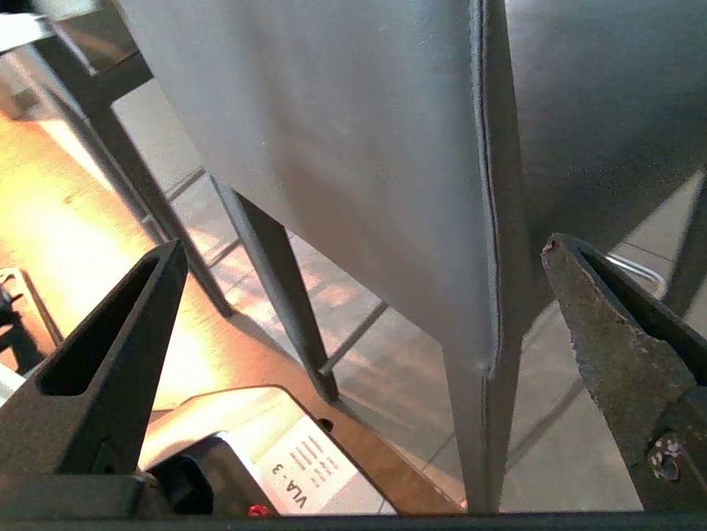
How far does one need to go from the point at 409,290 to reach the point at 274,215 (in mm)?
167

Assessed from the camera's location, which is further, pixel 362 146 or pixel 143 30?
pixel 143 30

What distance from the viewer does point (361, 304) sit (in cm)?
98.6

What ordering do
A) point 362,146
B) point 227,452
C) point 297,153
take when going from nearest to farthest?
point 362,146 < point 297,153 < point 227,452

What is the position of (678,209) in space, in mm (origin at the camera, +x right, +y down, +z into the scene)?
(649, -113, 968)

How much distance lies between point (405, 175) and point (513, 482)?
2.193 feet

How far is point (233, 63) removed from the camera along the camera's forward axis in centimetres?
27.2

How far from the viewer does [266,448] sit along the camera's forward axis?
0.593 metres

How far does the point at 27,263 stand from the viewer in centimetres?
136.4

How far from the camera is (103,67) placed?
0.663 metres

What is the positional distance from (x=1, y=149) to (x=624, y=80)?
2352mm

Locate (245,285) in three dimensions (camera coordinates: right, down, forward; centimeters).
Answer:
(-25.3, 4.6, 109.5)

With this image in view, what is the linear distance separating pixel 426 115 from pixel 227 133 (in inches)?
8.96

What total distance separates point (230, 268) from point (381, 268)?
0.897 metres

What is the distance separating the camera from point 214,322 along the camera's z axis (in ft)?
3.425

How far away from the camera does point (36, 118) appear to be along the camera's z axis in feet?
6.615

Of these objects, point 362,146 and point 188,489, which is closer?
point 362,146

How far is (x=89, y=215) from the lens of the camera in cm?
143.1

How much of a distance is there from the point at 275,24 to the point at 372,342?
2.492 ft

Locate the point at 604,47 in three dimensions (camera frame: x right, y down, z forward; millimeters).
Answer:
(200, -174, 384)

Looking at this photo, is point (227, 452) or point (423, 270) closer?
point (423, 270)

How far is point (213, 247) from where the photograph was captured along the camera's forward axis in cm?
120.9

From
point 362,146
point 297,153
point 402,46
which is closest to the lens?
point 402,46
